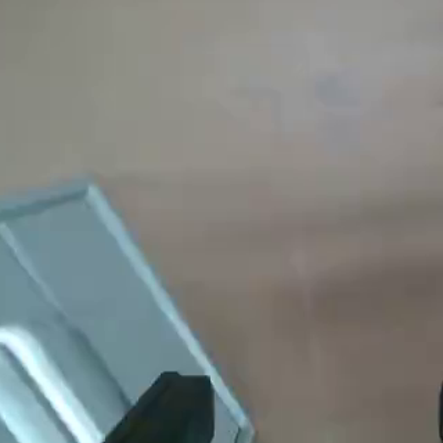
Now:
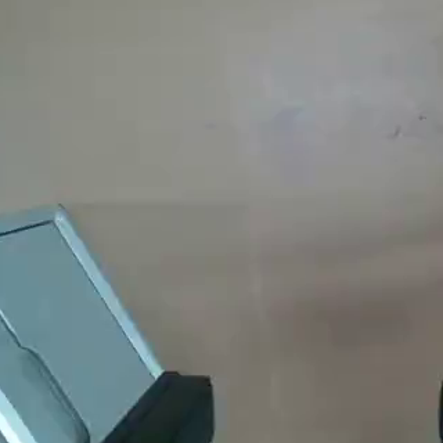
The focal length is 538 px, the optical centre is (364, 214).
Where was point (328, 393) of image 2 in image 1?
[373, 372]
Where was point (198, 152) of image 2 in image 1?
[238, 122]
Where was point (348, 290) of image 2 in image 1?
[395, 265]
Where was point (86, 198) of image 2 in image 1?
[120, 171]
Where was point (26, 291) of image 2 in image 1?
[67, 267]
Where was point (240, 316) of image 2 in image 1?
[282, 293]
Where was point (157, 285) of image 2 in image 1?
[195, 262]
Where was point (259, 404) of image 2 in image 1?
[302, 384]
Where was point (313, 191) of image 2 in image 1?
[359, 162]
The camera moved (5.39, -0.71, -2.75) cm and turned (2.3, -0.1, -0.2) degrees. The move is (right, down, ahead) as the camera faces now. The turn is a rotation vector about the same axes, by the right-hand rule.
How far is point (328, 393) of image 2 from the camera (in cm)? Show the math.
Match in image 1: (373, 372)
Lens distortion: small
With the camera's turn undone = (373, 372) rotated by (-2.3, 0.1, 0.2) degrees = (373, 396)
Parallax in x = 373 - 328 = 45 px
Pixels from centre = 373 - 364 = 9 px
Depth = (focal length * move right - pixels from centre * move ahead) / parallax = (538 * 5.39 - 9 * (-2.75)) / 45 = (2899.82 - (-24.75)) / 45 = 2924.57 / 45 = 65.0 cm
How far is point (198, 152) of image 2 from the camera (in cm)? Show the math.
Match in image 1: (238, 122)
Lens distortion: small
With the camera's turn undone = (238, 122) rotated by (-2.3, 0.1, 0.2) degrees = (240, 144)
Parallax in x = 240 - 198 = 42 px
Pixels from centre = 240 - 364 = -124 px
Depth = (focal length * move right - pixels from centre * move ahead) / parallax = (538 * 5.39 - (-124) * (-2.75)) / 42 = (2899.82 - 341) / 42 = 2558.82 / 42 = 60.9 cm
